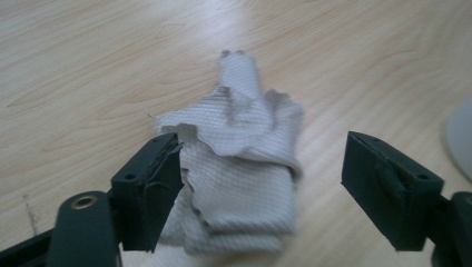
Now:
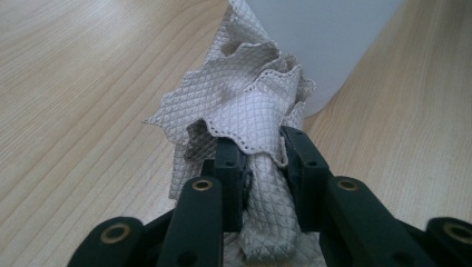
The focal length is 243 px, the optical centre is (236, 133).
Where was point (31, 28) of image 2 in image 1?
[244, 46]
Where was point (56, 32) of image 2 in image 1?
[264, 54]
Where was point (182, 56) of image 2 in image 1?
[383, 103]
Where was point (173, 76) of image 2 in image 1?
[374, 121]
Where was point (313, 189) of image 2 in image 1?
on the gripper
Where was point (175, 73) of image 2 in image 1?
[376, 120]
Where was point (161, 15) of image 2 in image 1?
[361, 57]
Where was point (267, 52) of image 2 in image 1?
moved
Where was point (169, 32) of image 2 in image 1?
[369, 76]
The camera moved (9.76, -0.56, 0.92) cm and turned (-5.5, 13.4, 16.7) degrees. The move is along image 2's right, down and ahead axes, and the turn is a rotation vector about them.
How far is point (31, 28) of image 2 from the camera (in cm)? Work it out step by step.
In image 1: (244, 46)
Lens distortion: small
Without the rotation = (244, 46) rotated by (5.5, -13.4, -16.7) degrees = (155, 26)
Parallax in x = 155 − 31 = 124 px
Pixels from centre = 155 − 236 = -81 px
Depth = (focal length × move right − pixels from centre × move ahead) ÷ parallax = (243 × 9.76 − (-81) × 0.92) ÷ 124 = (2371.68 − (-74.52)) ÷ 124 = 2446.2 ÷ 124 = 19.7 cm
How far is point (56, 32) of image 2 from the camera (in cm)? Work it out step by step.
In image 1: (264, 54)
Lens distortion: small
Without the rotation = (264, 54) rotated by (5.5, -13.4, -16.7) degrees = (179, 30)
Parallax in x = 179 − 56 = 123 px
Pixels from centre = 179 − 236 = -57 px
Depth = (focal length × move right − pixels from centre × move ahead) ÷ parallax = (243 × 9.76 − (-57) × 0.92) ÷ 123 = (2371.68 − (-52.44)) ÷ 123 = 2424.12 ÷ 123 = 19.7 cm
